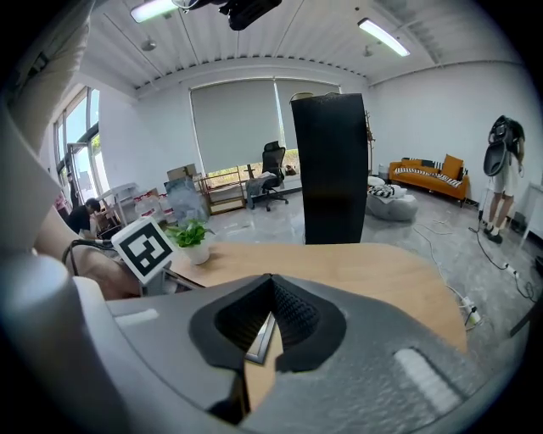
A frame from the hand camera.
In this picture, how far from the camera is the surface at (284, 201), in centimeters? 216.5 cm.
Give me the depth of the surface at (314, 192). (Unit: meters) 0.647 m.
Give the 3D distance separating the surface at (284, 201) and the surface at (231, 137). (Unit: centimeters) 152.4 cm.
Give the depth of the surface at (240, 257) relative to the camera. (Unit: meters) 0.458 m.
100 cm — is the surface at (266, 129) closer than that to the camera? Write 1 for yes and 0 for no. 0
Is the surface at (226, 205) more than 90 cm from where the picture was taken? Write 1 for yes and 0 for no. 1
